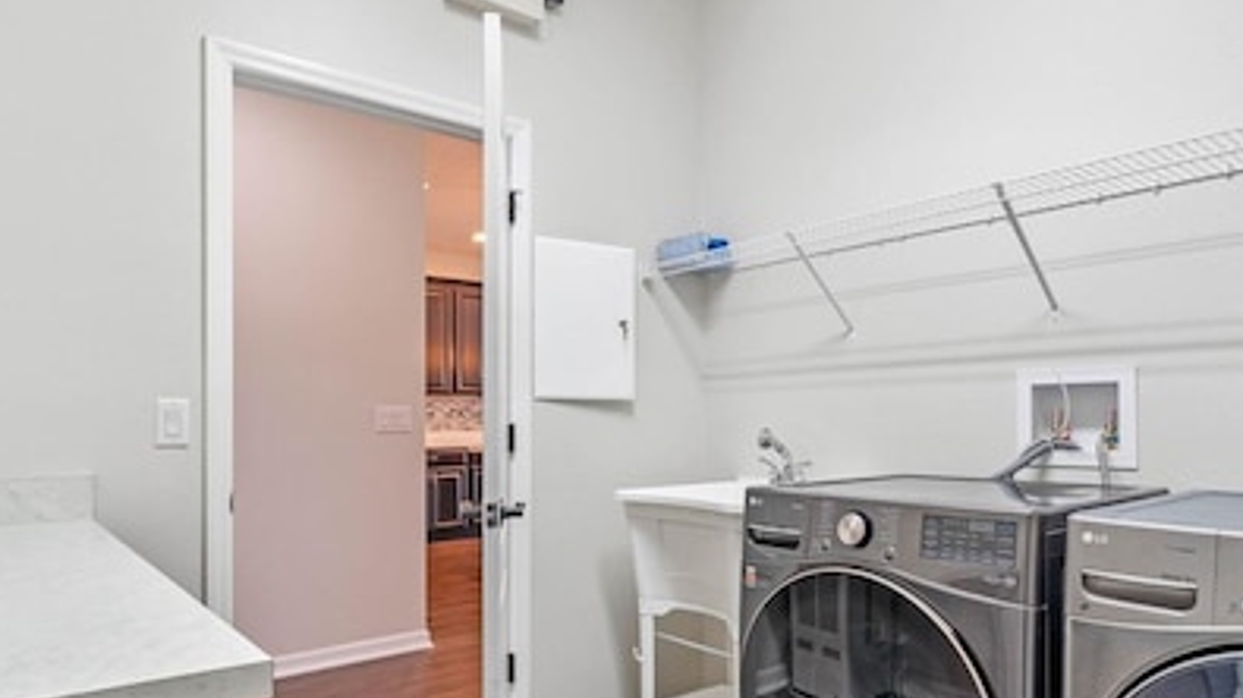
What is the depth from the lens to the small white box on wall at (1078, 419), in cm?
198.5
